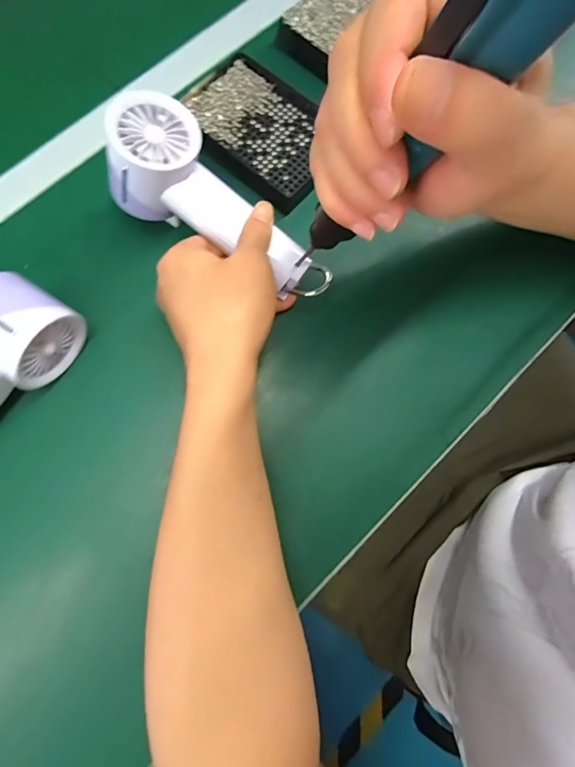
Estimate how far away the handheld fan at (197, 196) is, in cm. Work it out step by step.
Opposite edges: (111, 102), (284, 299)
True size: about 20.2 cm
Size in pixels = sqrt((284 - 111)^2 + (299 - 102)^2) = 262 px
Focal length: about 390 px
Distance from the camera = focal length * true size / size in pixels = 390 * 20.2 / 262 = 30.1 cm
